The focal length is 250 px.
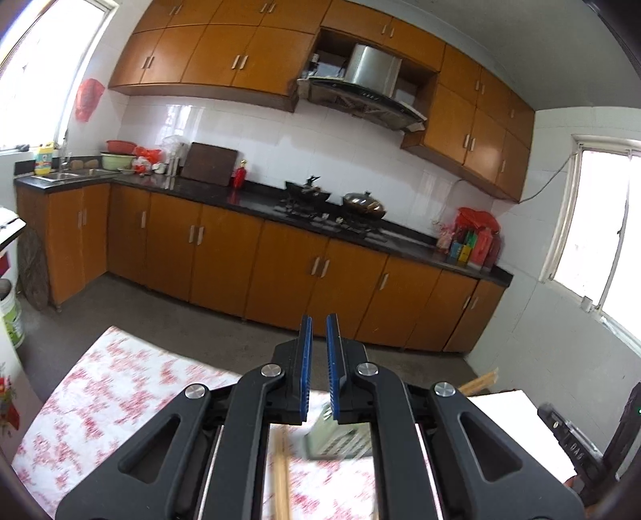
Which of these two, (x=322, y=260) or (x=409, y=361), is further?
(x=409, y=361)

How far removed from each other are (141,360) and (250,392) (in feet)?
1.491

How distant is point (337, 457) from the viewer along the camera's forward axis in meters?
0.302

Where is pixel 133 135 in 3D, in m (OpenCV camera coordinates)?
(-1.689, -1.132, 1.548)

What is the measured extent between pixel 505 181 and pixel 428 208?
0.758 meters

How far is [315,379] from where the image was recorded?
1.271 m

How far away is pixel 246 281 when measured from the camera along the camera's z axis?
1.449 meters

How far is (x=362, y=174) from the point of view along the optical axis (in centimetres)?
184.0

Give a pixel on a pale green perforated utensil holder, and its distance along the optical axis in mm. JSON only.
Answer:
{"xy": [339, 438], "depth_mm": 271}

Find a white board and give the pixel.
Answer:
[517,424]

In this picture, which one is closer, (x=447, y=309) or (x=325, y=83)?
(x=325, y=83)

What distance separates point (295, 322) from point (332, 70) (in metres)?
1.919

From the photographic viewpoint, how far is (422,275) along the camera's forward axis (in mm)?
1517

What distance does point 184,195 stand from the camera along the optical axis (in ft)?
4.103

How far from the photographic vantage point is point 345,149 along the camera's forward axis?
1.771 metres

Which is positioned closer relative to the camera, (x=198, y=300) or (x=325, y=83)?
(x=325, y=83)

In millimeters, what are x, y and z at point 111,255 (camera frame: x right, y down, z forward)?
(-1509, -31, 1320)

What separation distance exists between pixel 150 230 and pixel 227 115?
1062 millimetres

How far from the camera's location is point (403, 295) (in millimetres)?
1557
